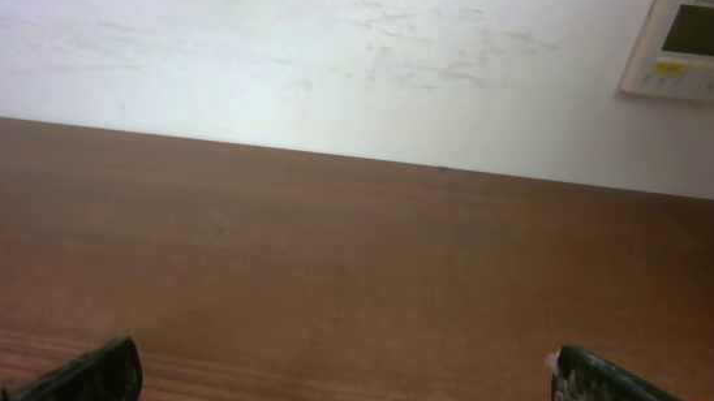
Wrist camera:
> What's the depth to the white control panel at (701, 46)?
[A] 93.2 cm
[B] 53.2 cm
[B] 53.2 cm
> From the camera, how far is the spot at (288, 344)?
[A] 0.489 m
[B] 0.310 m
[B] 0.310 m
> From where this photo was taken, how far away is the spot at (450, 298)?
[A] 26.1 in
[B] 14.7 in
[B] 14.7 in
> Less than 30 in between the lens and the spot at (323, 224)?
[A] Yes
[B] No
[A] Yes
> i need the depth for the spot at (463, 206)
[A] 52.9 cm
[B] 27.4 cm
[A] 52.9 cm
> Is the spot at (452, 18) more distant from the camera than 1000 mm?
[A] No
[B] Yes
[A] No
